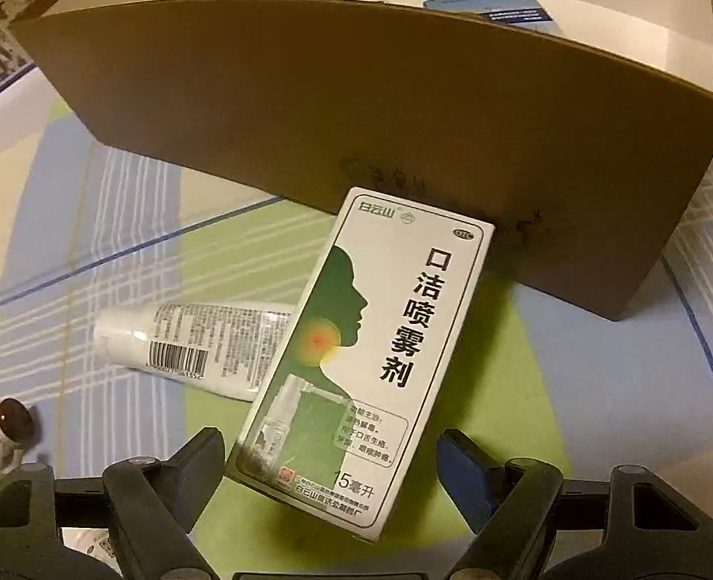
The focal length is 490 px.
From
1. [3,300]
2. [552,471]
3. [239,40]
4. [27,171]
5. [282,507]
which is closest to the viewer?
[552,471]

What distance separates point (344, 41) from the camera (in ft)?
0.43

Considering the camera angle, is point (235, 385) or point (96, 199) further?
point (96, 199)

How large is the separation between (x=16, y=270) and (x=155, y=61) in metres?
0.18

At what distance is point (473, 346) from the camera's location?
0.623 ft

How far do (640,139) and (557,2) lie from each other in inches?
10.17

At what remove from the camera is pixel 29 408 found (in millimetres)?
218

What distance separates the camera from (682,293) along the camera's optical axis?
0.18 m

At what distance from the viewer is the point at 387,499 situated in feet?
0.46

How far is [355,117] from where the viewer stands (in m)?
0.16

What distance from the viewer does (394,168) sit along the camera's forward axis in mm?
175

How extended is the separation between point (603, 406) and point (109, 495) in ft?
0.55

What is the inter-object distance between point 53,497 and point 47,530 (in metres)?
0.01

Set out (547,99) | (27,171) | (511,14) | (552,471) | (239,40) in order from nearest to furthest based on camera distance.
1. (552,471)
2. (547,99)
3. (239,40)
4. (511,14)
5. (27,171)

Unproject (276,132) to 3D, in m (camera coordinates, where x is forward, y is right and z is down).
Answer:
(0.194, -0.032, -0.065)

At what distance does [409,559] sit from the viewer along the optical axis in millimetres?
155

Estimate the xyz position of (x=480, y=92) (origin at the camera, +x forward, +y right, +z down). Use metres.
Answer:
(0.123, 0.034, -0.053)

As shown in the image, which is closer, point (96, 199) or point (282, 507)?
point (282, 507)

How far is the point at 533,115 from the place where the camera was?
0.12m

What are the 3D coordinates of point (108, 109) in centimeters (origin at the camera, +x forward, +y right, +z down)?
(24.9, -14.3, -10.8)

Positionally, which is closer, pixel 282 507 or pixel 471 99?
pixel 471 99

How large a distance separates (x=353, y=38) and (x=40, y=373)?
0.23 m

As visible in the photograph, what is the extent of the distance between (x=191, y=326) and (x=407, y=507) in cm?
11.2
